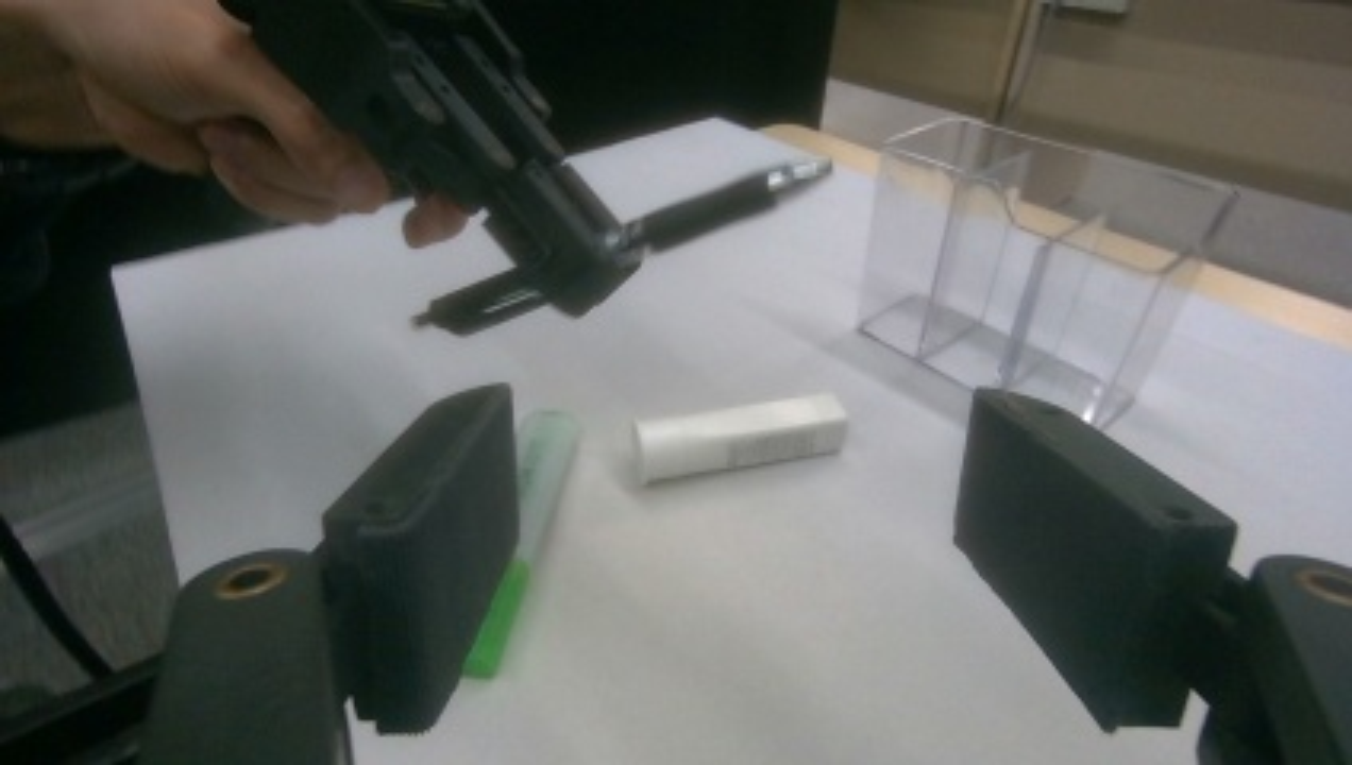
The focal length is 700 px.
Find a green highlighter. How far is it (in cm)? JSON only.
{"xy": [550, 431], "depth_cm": 29.1}
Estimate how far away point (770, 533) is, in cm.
26.5
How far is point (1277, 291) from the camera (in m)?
0.440
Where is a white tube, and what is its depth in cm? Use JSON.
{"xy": [792, 428], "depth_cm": 28.5}
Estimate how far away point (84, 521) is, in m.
1.130
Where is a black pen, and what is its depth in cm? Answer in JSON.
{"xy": [668, 227], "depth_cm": 20.8}
